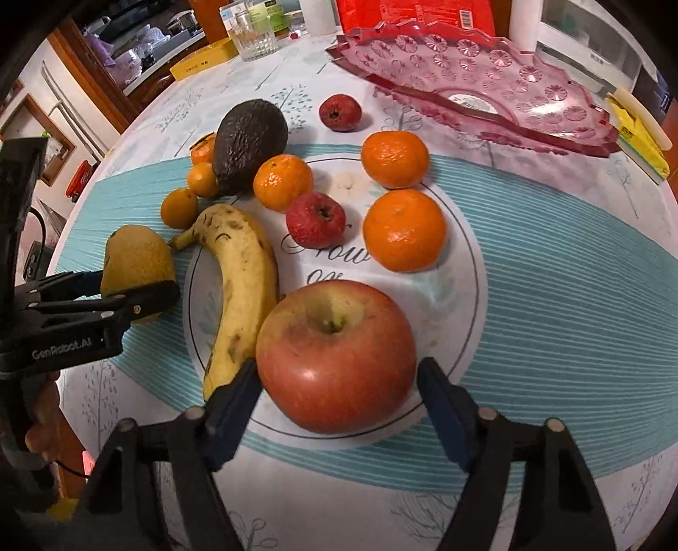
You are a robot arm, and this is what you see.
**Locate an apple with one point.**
x=336, y=356

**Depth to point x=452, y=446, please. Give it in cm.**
around 6.7 cm

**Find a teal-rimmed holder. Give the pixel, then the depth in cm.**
not visible

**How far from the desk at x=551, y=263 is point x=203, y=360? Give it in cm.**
around 24.5 cm

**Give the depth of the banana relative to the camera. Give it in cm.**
around 12.7 cm

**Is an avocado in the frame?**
yes

